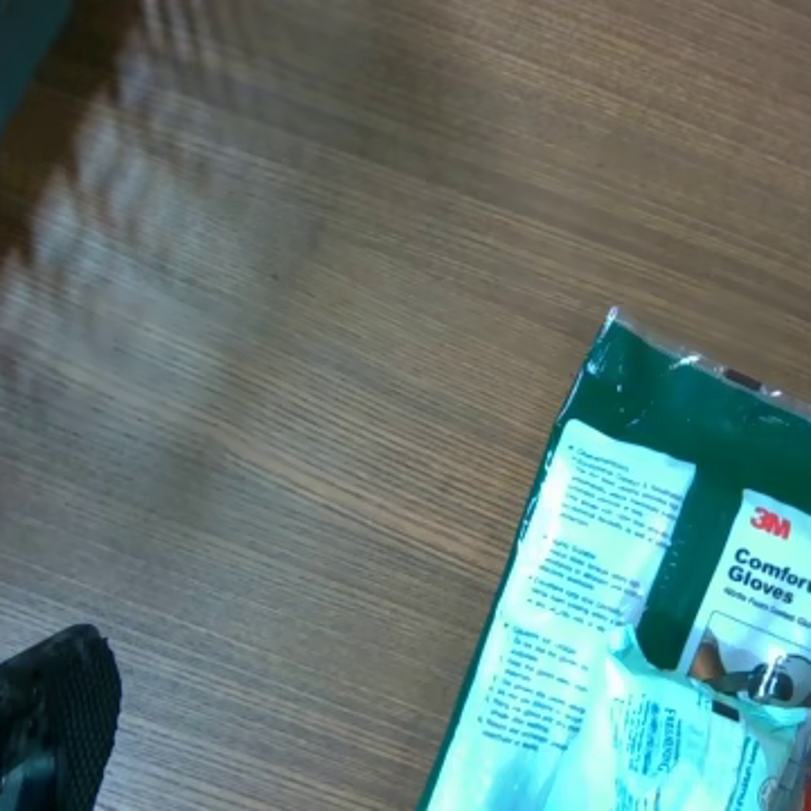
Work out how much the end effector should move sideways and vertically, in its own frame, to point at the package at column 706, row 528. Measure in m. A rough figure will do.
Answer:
0.08 m right; 0.09 m down
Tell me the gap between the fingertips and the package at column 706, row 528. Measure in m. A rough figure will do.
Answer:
0.19 m
